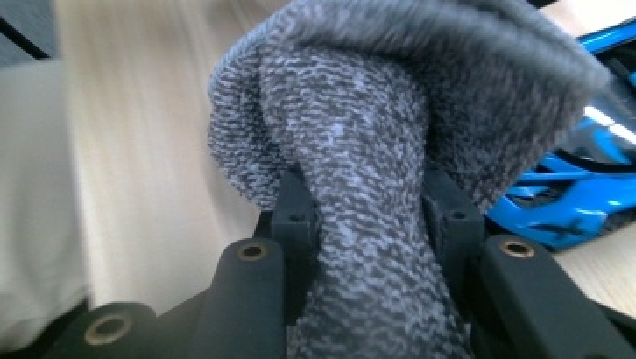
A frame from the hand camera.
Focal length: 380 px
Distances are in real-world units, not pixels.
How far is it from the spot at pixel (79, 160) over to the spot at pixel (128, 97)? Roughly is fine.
Roughly 0.03 metres in a straight line.
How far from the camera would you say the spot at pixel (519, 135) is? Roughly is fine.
I'd estimate 0.09 metres.
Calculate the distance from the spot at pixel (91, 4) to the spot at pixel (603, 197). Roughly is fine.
0.24 metres
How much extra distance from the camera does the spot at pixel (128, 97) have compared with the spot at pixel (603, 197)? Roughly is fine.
Depth difference is 0.06 metres.
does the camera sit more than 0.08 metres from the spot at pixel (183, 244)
Yes.
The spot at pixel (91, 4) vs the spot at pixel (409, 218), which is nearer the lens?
The nearer one is the spot at pixel (409, 218).
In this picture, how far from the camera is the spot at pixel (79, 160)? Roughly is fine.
About 0.16 metres.
